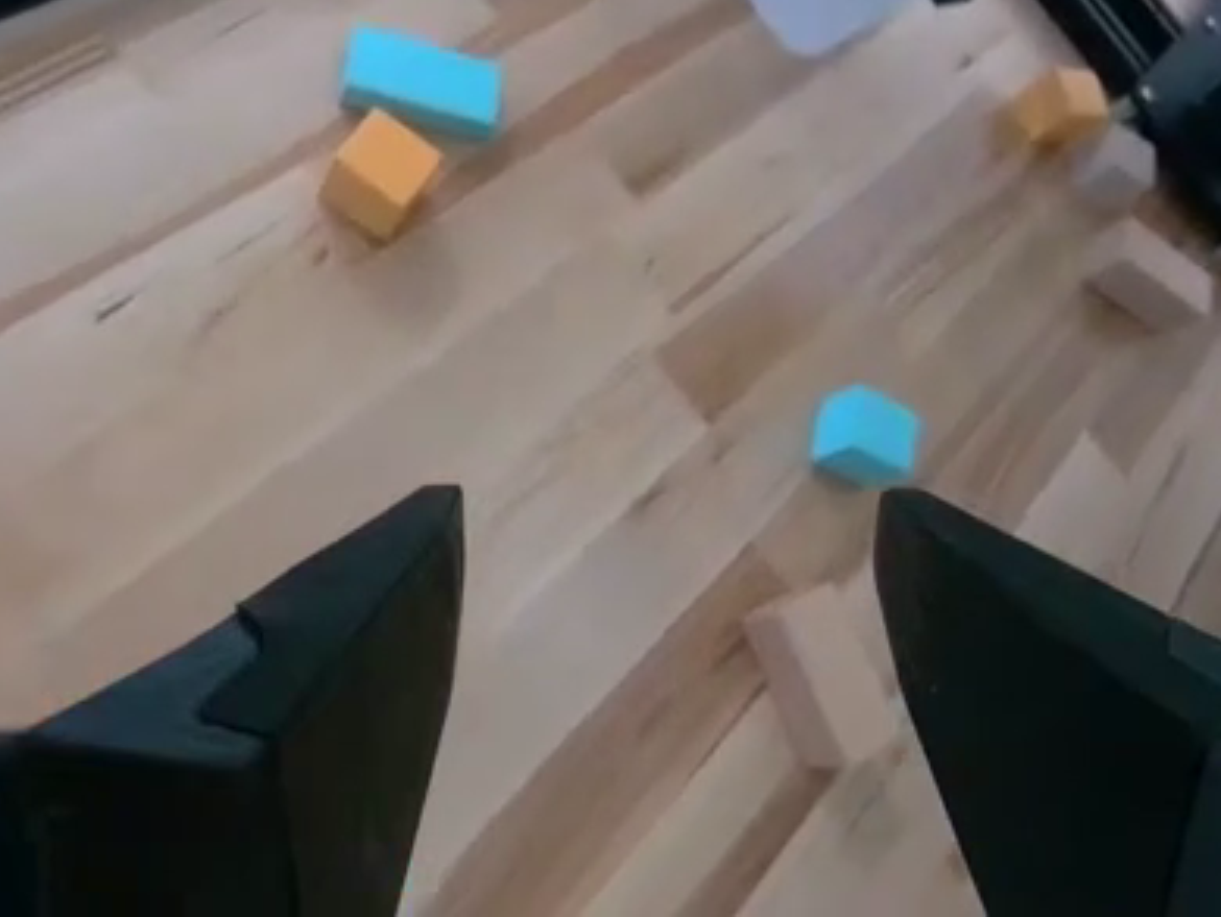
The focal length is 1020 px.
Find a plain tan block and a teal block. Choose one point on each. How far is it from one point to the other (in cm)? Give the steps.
Plain tan block: at (828, 696), depth ≈ 37.1 cm
Teal block: at (433, 86), depth ≈ 40.0 cm
Offset in the image plane ≈ 27.5 cm
Depth offset = 40.0 - 37.1 = 2.9 cm
Distance = √(offset in the image plane² + depth offset²) = √(27.5² + 2.9²) = 27.7 cm
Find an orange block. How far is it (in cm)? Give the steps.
Pixel: (383, 167)
Edge pixels: (347, 220), (408, 133)
Size in the image = √((408 - 347)² + (220 - 133)²) = 106 px
Real size ≈ 3.9 cm
Depth = focal length · real size / size in the image = 1020 · 3.9 / 106 = 37.5 cm
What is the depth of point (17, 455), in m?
0.314
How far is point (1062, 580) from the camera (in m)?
0.083
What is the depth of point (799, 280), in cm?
46.5
